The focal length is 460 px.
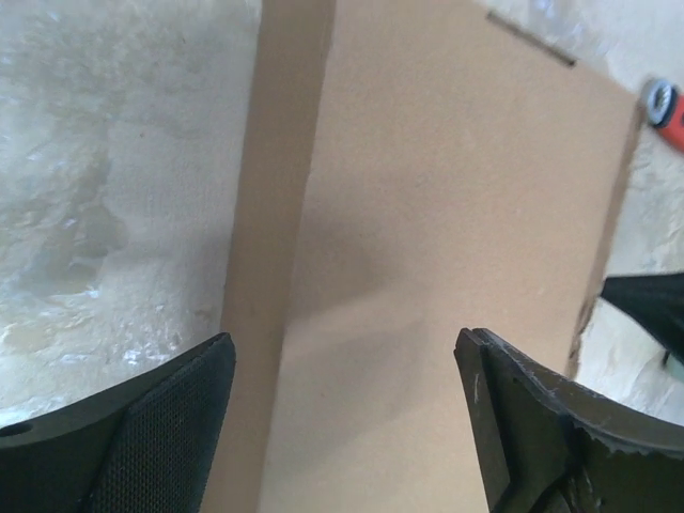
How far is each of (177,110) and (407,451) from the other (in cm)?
16.5

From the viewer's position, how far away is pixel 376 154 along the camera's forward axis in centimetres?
15.1

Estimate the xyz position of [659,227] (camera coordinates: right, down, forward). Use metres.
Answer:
(0.302, -0.028, 0.410)

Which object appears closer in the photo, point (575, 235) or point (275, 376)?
point (275, 376)

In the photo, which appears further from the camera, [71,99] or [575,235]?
[575,235]

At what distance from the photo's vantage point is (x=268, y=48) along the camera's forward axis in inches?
6.84

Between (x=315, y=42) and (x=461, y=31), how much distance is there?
0.175 feet

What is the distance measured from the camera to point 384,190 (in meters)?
0.16

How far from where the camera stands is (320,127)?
139mm

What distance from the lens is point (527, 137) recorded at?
18.8 centimetres

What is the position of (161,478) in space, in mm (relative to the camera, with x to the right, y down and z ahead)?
(-35, 44, 93)

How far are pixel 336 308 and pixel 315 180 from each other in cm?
4.4

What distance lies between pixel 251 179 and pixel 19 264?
8.2 centimetres

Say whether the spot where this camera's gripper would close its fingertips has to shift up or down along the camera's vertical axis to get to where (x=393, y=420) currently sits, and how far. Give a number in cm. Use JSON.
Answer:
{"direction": "down", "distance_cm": 4.1}

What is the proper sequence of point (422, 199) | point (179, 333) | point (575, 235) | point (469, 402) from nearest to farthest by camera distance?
point (469, 402), point (422, 199), point (179, 333), point (575, 235)

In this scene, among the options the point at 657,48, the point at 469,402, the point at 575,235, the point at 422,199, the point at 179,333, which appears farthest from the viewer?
the point at 657,48

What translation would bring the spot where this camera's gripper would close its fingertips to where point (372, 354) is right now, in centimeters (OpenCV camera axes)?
(0.7, 1.1, 2.3)

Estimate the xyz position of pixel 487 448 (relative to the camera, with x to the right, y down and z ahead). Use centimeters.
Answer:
(3.9, 5.2, 12.0)

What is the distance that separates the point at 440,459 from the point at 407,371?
57 mm

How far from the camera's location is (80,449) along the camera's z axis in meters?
0.07

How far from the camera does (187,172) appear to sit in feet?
0.60

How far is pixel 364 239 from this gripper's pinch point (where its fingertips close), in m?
0.03

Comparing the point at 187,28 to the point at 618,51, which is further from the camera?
the point at 618,51

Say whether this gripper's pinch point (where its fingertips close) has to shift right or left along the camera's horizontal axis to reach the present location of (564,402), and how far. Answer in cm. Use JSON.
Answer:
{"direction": "right", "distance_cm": 3.9}

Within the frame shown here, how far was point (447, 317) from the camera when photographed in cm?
18.8

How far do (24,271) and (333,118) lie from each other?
0.12 metres

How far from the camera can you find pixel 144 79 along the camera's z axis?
0.549 ft
